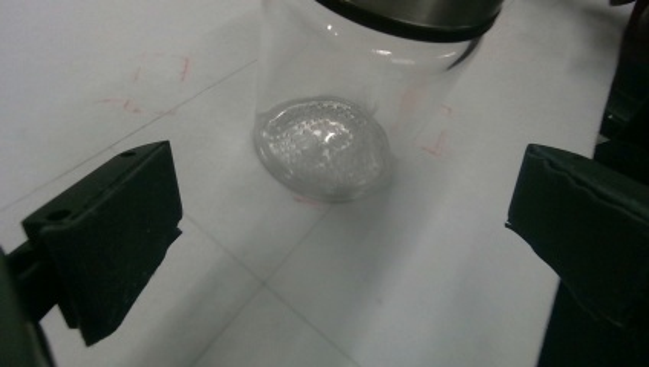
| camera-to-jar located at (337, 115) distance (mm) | 191 |
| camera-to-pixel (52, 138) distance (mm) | 145 |
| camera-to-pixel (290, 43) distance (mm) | 210 |
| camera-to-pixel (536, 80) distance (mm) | 262 |
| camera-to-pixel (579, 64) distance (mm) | 293 |
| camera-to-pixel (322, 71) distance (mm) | 205 |
